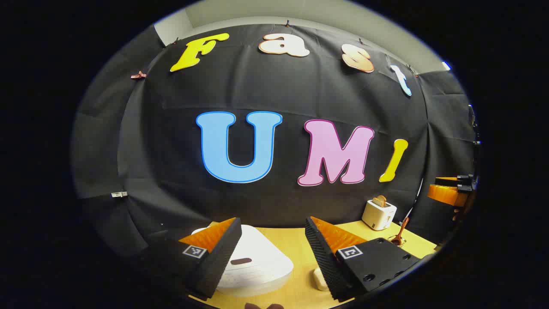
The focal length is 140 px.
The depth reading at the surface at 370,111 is 49.7 centimeters.
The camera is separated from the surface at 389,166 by 52.3 centimeters.
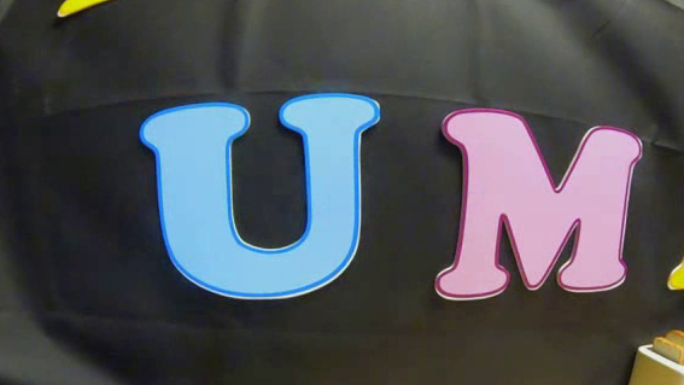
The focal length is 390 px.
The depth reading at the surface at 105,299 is 52.7 centimeters.
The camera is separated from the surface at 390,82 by 51.2 centimeters.
